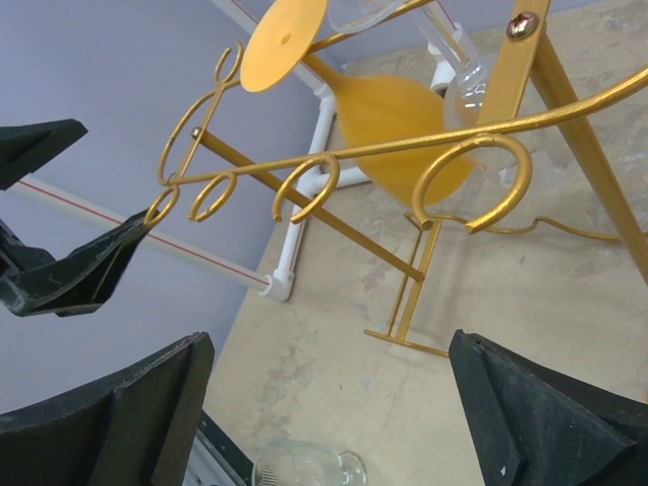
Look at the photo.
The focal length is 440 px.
Give me the range from the camera to the spot at pixel (247, 119). Roughly is fine.
Answer:
Approximately 78 cm.
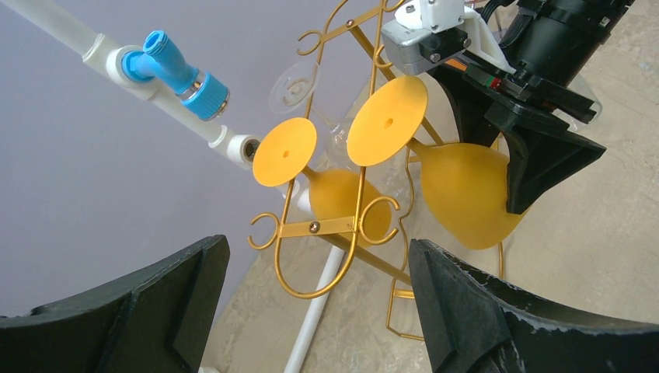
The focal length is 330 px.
Give me the range from the camera to the spot at pixel (176, 184). Roughly is fine.
Answer:
Approximately 61 cm.
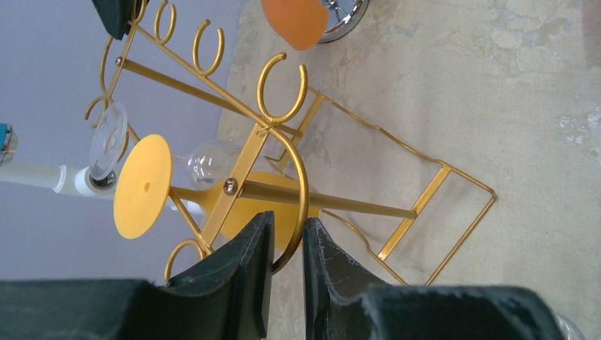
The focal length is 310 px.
Give me the range from the camera to the spot at pixel (568, 19). Roughly is fine.
Answer:
Approximately 36 cm.
